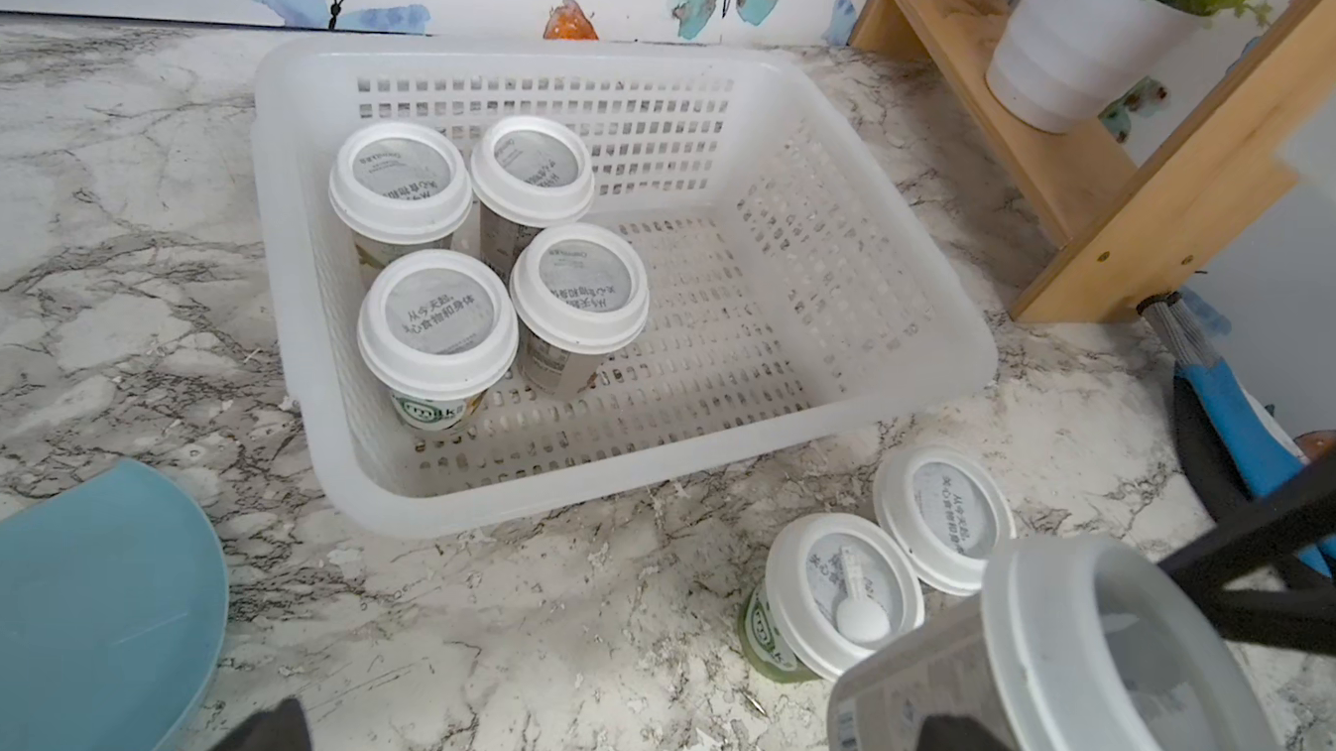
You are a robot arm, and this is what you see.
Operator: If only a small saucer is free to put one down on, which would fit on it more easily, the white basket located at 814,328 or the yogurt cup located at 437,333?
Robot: The yogurt cup
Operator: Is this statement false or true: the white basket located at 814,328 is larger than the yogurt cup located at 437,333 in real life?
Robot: True
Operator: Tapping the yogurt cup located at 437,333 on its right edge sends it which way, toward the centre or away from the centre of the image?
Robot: Away from the centre
